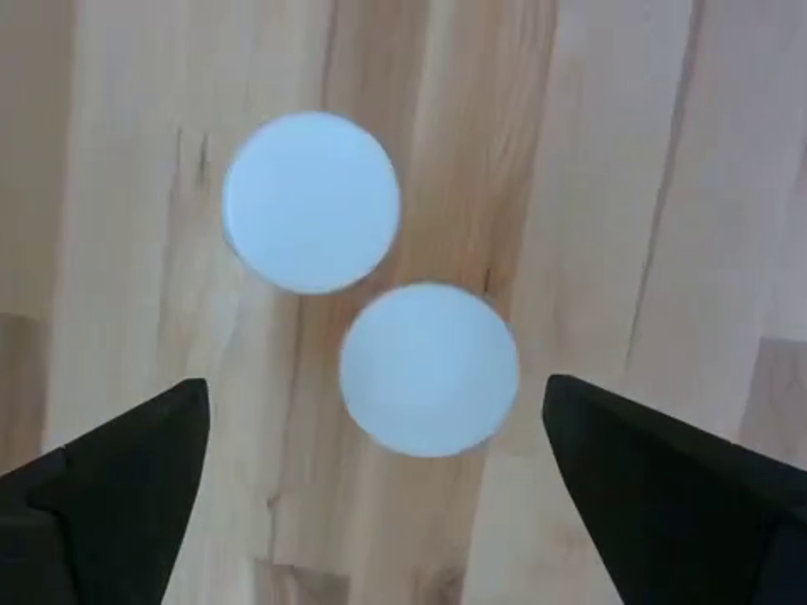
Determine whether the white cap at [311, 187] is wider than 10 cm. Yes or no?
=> no
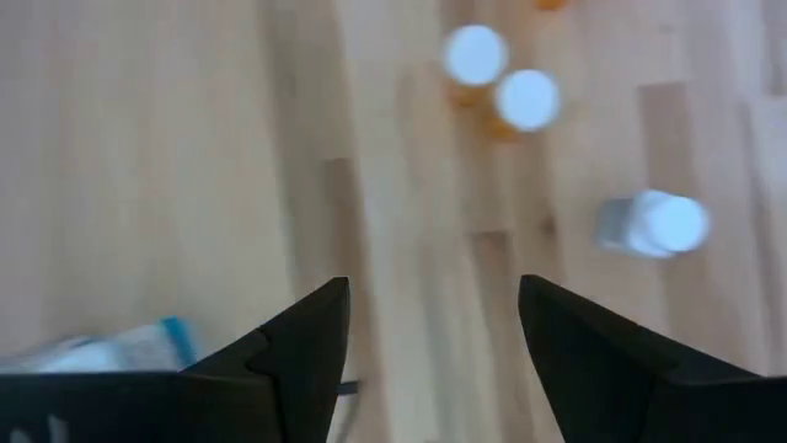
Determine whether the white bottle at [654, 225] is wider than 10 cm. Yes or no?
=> no
